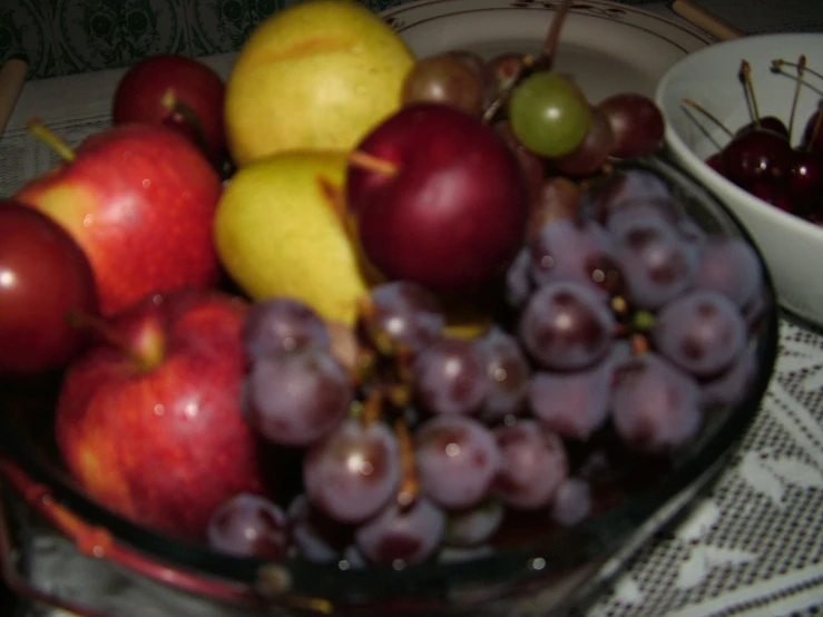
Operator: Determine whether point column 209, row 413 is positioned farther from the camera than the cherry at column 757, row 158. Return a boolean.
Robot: false
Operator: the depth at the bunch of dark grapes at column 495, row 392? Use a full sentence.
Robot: In this image, the depth of the bunch of dark grapes at column 495, row 392 is roughly 26.3 cm.
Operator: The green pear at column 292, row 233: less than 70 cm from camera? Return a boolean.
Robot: true
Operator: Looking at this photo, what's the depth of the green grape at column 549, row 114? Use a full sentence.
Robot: Measured from the camera, the green grape at column 549, row 114 is 29.6 cm away.
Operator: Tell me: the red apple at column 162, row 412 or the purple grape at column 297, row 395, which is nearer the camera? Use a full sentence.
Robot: In this photo, of the red apple at column 162, row 412 and the purple grape at column 297, row 395, the one closer to the camera is the purple grape.
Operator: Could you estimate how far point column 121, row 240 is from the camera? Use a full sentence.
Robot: Point column 121, row 240 has a depth from the camera of 32.2 cm.
